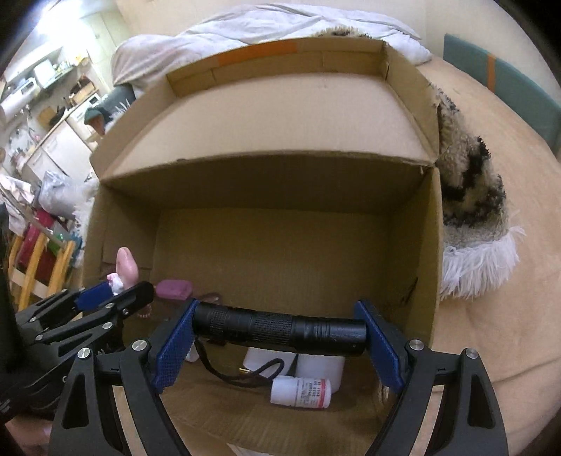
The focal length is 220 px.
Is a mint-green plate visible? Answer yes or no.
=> No.
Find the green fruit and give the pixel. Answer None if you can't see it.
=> None
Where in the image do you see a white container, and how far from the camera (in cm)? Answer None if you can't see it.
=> column 319, row 368, 16.3 centimeters
